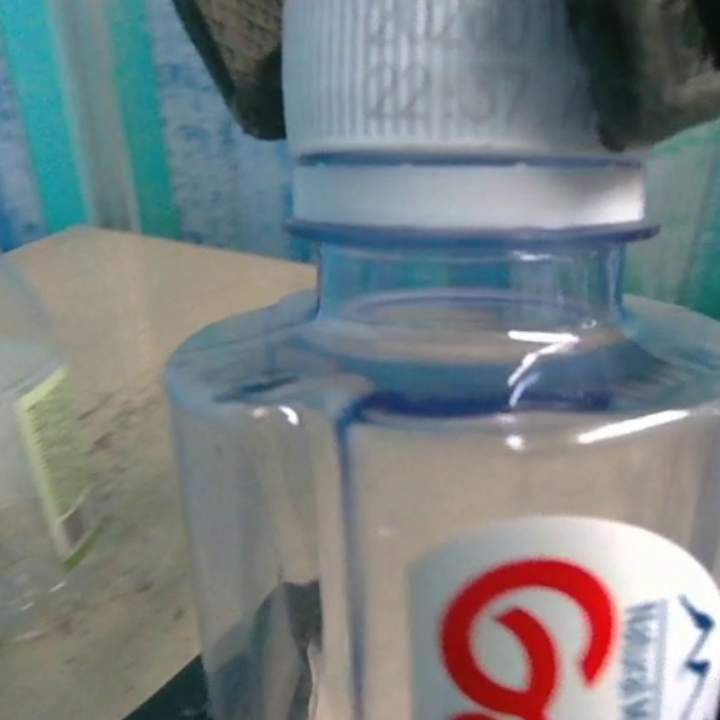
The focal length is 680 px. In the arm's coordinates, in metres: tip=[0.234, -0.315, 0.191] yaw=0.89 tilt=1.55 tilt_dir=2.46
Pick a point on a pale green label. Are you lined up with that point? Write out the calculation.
Pale green label: pixel (54, 453)
Going straight down, the gripper lands: below the image
Error right in the image ≈ -0.156 m
Error up in the image ≈ 0.150 m
Image right, in the arm's axes = (cos(yaw), sin(yaw)) = (cos(0.89), sin(0.89)) = (0.629, 0.777)
Image up, in the arm's axes = (-sin(yaw), cos(yaw)) = (-0.777, 0.629)
Move = error right · image right + error up · image up = -0.156 · (0.629, 0.777) + 0.150 · (-0.777, 0.629) = (-0.215, -0.027) m
New position = tip + move = (0.234, -0.315) + (-0.215, -0.027) = (0.019, -0.342) m
Distance to move = √((-0.215)² + (-0.027)²) = 0.217 m
Lined up (within 0.02 m)? 0.217 ≥ 0.02, so no
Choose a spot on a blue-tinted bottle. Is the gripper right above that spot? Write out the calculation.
Blue-tinted bottle: pixel (476, 535)
Going straight down, the gripper lands: below the image
Error right in the image ≈ -0.002 m
Error up in the image ≈ -0.031 m (measured parallel to the ground, though from here the point appears above the landing spot)
Image right, in the arm's axes = (cos(yaw), sin(yaw)) = (cos(0.89), sin(0.89)) = (0.629, 0.777)
Image up, in the arm's axes = (-sin(yaw), cos(yaw)) = (-0.777, 0.629)
Move = error right · image right + error up · image up = -0.002 · (0.629, 0.777) + (-0.031) · (-0.777, 0.629) = (0.023, -0.021) m
New position = tip + move = (0.234, -0.315) + (0.023, -0.021) = (0.257, -0.336) m
Distance to move = √(0.023² + (-0.021)²) = 0.031 m
Lined up (within 0.02 m)? 0.031 ≥ 0.02, so no
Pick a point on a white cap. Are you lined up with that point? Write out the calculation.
White cap: pixel (458, 65)
Going straight down, the gripper lands: below the image
Error right in the image ≈ -0.005 m
Error up in the image ≈ -0.017 m (measured parallel to the ground, though from here the point appears above the landing spot)
Image right, in the arm's axes = (cos(yaw), sin(yaw)) = (cos(0.89), sin(0.89)) = (0.629, 0.777)
Image up, in the arm's axes = (-sin(yaw), cos(yaw)) = (-0.777, 0.629)
Move = error right · image right + error up · image up = -0.005 · (0.629, 0.777) + (-0.017) · (-0.777, 0.629) = (0.010, -0.015) m
New position = tip + move = (0.234, -0.315) + (0.010, -0.015) = (0.244, -0.330) m
Distance to move = √(0.010² + (-0.015)²) = 0.018 m
Lined up (within 0.02 m)? 0.018 < 0.02, so yes
